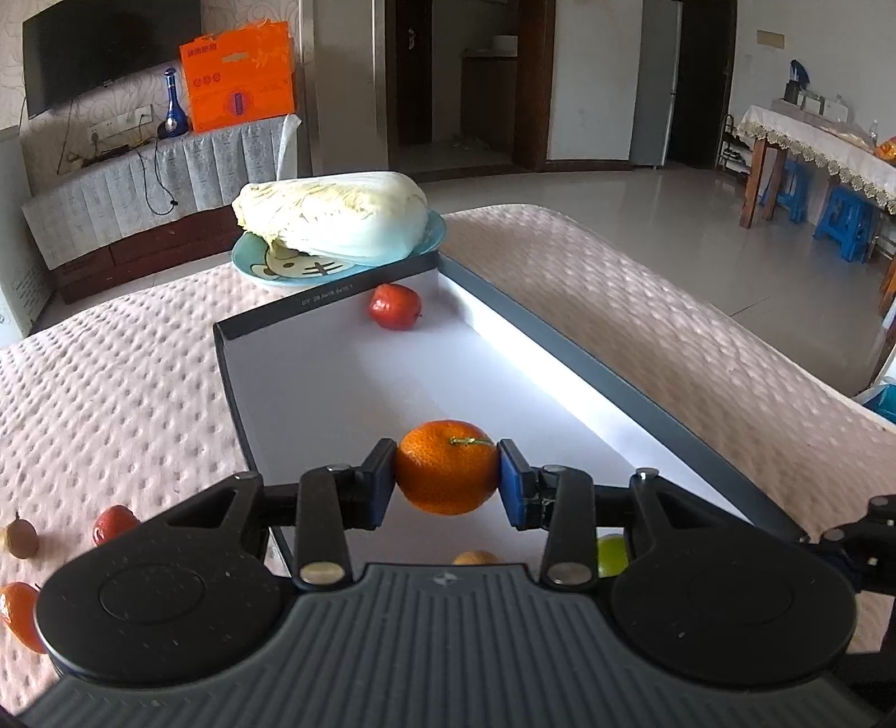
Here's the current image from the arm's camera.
The physical width of the red fruit at (393, 307) comes out to 3.6 cm.
Measured from the camera, the closer of the blue plate at (281, 269) and the tray at (318, 382) is the tray.
